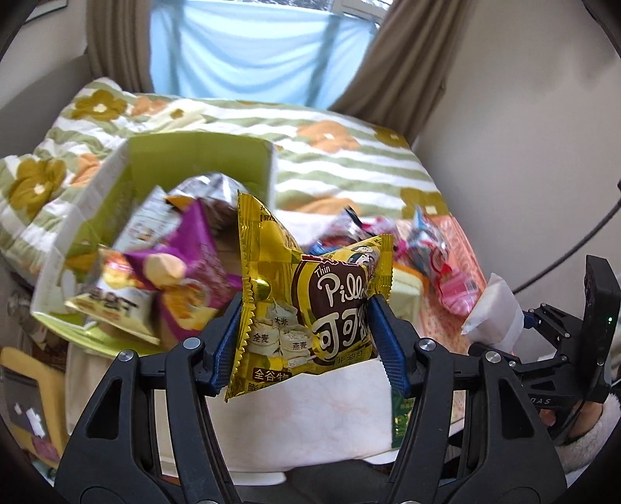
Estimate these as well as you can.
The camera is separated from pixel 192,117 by 896 mm.
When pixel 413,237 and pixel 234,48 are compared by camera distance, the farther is pixel 234,48.
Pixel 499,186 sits 704 mm from the camera.
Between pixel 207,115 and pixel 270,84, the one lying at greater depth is pixel 270,84.
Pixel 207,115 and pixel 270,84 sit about 461 mm from each other.
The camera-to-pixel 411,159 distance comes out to 1120 mm.
